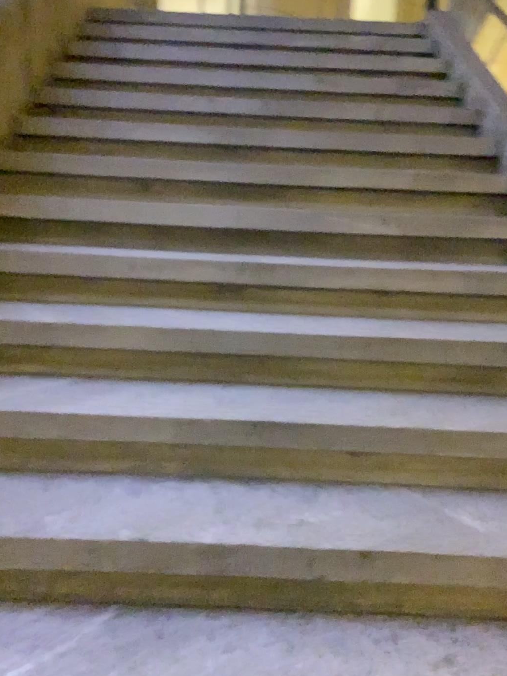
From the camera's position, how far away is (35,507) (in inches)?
62.1

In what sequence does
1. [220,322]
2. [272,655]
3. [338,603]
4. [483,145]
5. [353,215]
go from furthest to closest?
[483,145] → [353,215] → [220,322] → [338,603] → [272,655]

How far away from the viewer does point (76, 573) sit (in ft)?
4.96

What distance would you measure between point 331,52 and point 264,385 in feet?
9.09

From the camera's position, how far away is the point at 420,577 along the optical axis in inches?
60.3

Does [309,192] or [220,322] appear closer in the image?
[220,322]

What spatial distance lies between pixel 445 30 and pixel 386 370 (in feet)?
9.93

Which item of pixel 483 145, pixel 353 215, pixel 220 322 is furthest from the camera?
pixel 483 145

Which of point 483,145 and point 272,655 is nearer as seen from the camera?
point 272,655

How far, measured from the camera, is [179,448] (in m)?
1.77

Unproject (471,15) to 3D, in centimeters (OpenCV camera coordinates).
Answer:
(121, -179, 449)

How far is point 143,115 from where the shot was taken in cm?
353

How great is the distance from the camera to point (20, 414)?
5.84 feet

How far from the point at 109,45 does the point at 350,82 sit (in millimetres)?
1357

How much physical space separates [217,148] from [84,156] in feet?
1.78

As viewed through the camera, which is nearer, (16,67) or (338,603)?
(338,603)

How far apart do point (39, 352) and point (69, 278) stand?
320 millimetres

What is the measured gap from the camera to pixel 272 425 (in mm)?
1772

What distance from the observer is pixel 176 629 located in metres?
1.44

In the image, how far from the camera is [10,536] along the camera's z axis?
4.76 ft

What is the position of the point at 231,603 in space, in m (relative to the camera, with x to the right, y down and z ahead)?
(-0.04, 0.51, 1.52)

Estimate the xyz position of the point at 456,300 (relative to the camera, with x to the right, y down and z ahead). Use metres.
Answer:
(0.62, -0.11, 2.42)

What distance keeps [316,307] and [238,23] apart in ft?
9.61
